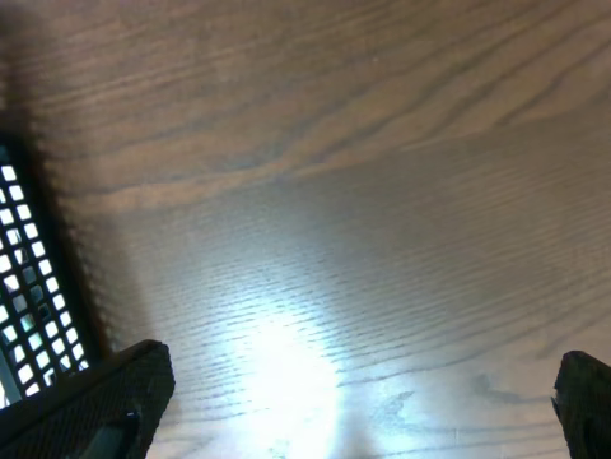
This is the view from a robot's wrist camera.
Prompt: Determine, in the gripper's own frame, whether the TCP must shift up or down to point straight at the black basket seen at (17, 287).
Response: down

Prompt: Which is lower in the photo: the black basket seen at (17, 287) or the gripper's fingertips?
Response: the gripper's fingertips

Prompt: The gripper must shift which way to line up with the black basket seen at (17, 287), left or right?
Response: left

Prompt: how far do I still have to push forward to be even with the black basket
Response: ~4.9 inches

